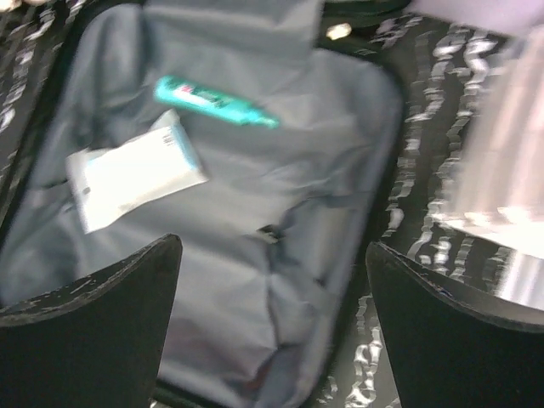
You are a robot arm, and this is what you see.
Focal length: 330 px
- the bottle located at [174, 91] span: 17.9 cm
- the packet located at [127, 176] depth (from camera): 42.8 cm
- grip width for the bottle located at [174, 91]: 3.2 cm
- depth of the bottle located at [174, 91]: 45.6 cm
